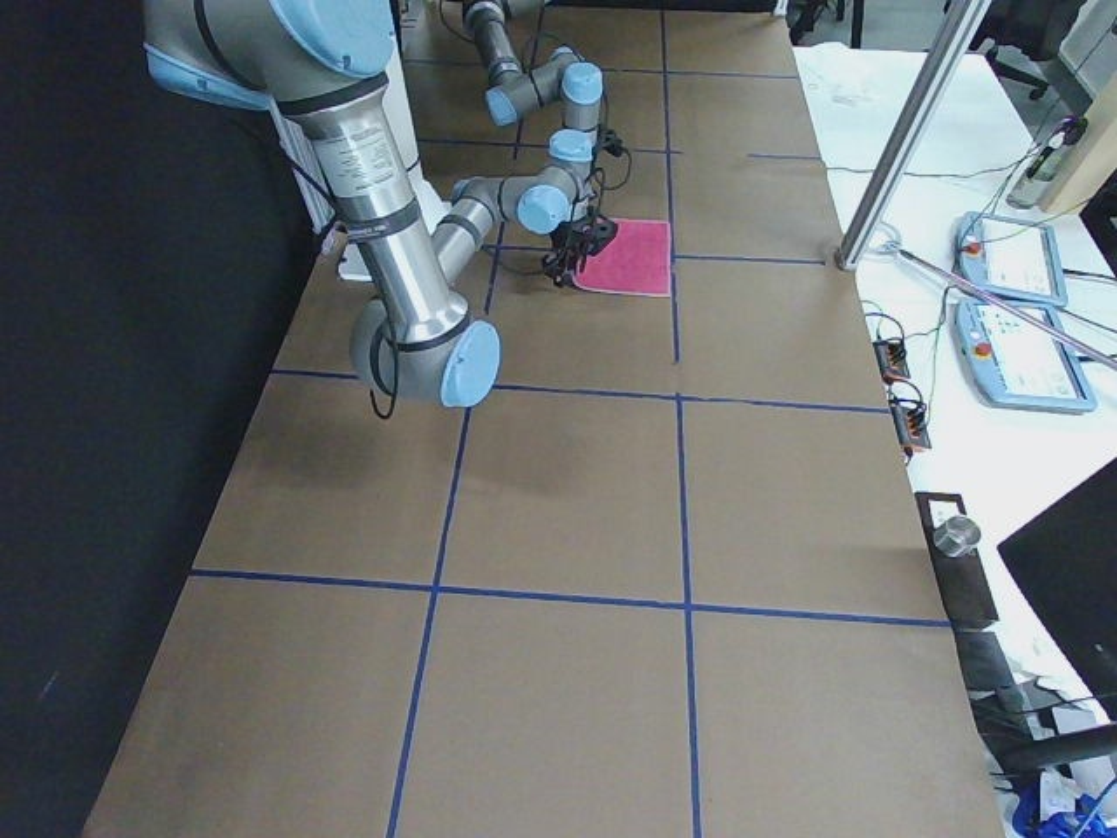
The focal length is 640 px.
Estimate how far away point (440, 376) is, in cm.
82.7
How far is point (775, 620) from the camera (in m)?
0.99
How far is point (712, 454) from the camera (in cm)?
116.1
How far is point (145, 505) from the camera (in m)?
1.06
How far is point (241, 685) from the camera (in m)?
0.94
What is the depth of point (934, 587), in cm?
103.3
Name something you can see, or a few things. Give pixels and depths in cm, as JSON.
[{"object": "pink and grey towel", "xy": [636, 259], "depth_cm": 144.8}, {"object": "grabber reach tool", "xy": [884, 240], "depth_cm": 163.1}, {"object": "aluminium frame post", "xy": [880, 191], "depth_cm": 126.3}, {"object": "orange connector box one", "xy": [892, 357], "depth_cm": 137.1}, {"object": "orange connector box two", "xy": [908, 414], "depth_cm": 129.2}, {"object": "black tray with metal cylinder", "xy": [964, 580], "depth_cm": 106.7}]
